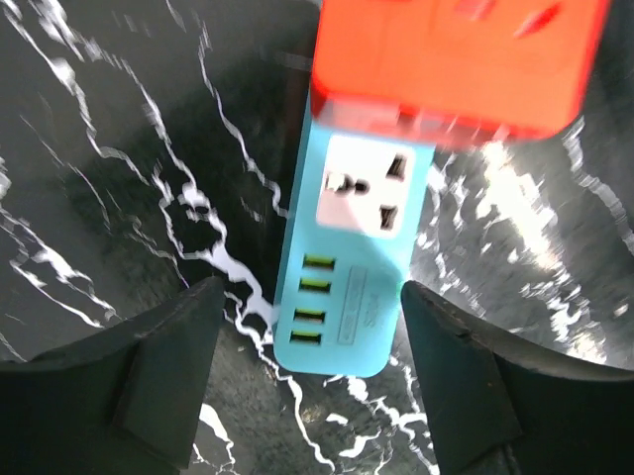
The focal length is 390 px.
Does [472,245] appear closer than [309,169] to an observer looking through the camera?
No

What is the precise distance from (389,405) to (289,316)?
0.291 ft

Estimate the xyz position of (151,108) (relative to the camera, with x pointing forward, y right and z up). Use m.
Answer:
(0.160, -0.070, 0.056)

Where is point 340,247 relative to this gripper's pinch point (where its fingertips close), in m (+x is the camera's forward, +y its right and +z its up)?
(0.001, 0.010, 0.017)

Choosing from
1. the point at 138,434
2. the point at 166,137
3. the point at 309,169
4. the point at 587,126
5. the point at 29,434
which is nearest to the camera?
the point at 29,434

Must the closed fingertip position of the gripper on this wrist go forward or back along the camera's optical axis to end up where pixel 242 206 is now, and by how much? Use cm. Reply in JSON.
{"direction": "forward", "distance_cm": 2.3}

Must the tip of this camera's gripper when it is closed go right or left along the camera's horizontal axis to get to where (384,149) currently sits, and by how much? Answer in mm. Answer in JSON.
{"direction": "right", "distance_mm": 27}

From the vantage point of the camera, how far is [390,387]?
199mm

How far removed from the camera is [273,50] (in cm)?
16.2

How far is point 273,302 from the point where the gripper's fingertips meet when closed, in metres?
0.033

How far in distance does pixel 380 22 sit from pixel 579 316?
201 millimetres

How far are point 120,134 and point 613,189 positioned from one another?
0.781 feet

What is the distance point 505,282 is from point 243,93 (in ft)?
0.515

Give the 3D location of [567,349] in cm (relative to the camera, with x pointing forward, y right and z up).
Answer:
(21.0, 13.7, -6.0)

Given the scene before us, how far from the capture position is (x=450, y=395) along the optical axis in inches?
4.00

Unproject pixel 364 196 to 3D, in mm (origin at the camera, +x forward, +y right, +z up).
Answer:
(148, 17, 17)

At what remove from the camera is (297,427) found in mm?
196

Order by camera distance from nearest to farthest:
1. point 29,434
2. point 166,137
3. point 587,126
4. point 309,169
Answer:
1. point 29,434
2. point 309,169
3. point 166,137
4. point 587,126

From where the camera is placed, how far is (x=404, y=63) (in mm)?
81

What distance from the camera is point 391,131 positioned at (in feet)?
0.373

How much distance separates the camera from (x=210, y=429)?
190mm

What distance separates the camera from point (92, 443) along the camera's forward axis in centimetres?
6.6

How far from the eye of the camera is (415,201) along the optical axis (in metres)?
0.151

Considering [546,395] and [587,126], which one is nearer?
[546,395]

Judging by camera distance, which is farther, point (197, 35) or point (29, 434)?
point (197, 35)

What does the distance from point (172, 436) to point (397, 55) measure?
107 millimetres

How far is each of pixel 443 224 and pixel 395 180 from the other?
5.2 cm
